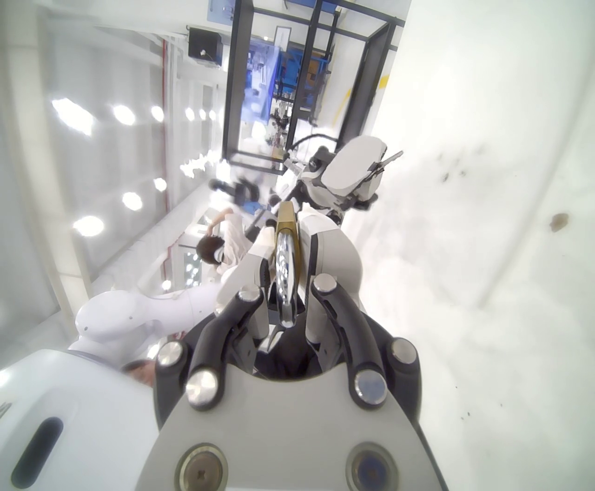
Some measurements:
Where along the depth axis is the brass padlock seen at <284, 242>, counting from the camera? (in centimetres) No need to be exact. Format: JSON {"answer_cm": 11}
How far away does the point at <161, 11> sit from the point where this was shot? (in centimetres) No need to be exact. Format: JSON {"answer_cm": 307}
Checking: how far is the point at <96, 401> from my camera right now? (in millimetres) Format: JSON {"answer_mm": 249}
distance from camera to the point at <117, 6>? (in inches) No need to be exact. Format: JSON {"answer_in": 110}
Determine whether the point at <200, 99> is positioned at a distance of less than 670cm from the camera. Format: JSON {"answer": true}
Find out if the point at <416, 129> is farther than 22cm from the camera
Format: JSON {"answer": true}
